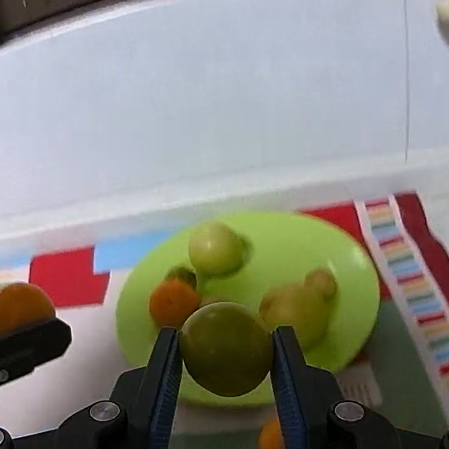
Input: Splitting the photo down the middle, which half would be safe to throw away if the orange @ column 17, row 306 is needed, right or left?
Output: right
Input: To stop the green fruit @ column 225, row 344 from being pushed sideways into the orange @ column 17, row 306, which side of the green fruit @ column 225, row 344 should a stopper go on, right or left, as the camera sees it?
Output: left
